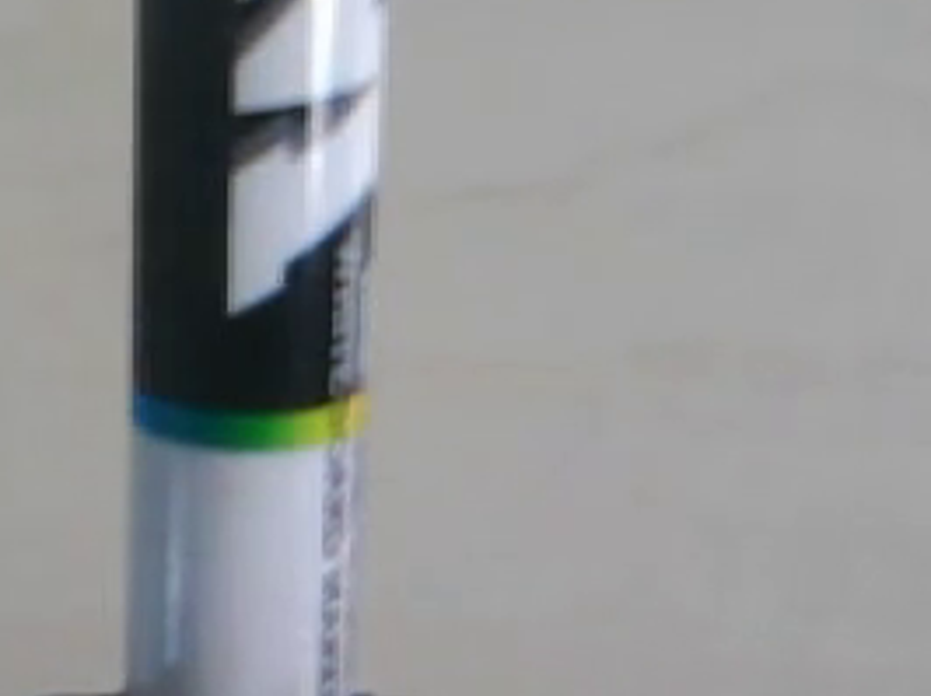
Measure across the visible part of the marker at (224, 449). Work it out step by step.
True span ≈ 1.3 cm
Edge pixels: (134, 448), (354, 452)
Apparent span = √((354 − 134)² + (452 − 448)²) = 220 px
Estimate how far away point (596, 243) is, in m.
0.151
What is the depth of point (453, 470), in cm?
15.4
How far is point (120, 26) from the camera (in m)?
0.148
